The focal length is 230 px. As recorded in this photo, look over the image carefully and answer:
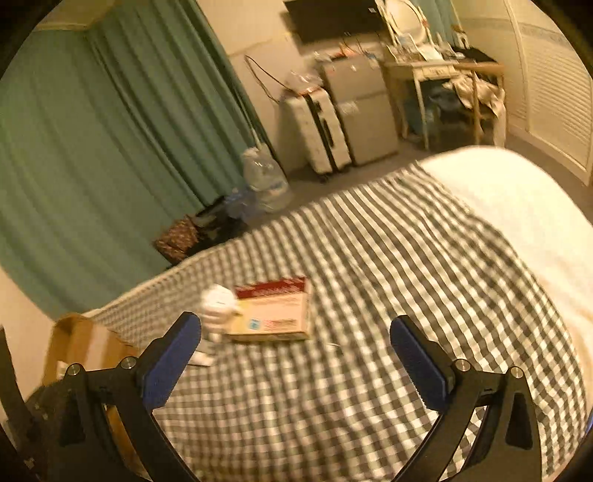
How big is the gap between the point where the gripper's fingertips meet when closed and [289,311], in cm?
11.6

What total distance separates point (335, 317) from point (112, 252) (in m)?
1.200

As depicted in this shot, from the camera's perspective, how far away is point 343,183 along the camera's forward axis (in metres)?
1.483

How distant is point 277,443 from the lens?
0.549ft

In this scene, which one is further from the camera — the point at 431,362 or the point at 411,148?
the point at 411,148

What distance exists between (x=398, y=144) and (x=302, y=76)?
0.919 metres

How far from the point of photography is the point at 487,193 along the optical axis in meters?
0.257

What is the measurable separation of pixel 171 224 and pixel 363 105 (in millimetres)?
1627

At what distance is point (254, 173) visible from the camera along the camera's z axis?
1353 mm

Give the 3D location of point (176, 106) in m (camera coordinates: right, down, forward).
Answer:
(-0.957, -1.137, 1.378)

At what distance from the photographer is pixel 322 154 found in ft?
4.744

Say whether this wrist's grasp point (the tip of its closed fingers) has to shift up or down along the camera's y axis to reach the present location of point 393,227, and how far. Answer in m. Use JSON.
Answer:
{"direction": "up", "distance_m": 0.066}

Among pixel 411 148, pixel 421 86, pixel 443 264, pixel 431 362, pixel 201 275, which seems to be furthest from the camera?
pixel 411 148

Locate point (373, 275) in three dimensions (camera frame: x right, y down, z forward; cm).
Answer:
(9.2, 3.2, 26.0)

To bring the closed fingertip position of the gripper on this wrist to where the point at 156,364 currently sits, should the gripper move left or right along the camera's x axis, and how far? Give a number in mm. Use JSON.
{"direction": "left", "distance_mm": 49}

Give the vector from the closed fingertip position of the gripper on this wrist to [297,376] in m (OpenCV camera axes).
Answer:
(-0.001, 0.099, 0.086)

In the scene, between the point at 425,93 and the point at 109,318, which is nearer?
the point at 109,318

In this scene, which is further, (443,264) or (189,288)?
(189,288)

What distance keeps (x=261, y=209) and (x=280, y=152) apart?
1.907 feet

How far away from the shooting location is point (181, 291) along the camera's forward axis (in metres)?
0.372

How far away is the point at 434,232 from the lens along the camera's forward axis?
260 millimetres

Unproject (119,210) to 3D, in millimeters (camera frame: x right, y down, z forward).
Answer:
(-1071, -235, 1067)

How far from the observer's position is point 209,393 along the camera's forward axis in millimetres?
231

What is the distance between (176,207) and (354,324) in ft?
6.128

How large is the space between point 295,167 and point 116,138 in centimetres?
147.9

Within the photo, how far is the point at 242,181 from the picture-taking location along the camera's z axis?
5.273 ft

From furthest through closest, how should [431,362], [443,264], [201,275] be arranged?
[201,275]
[443,264]
[431,362]
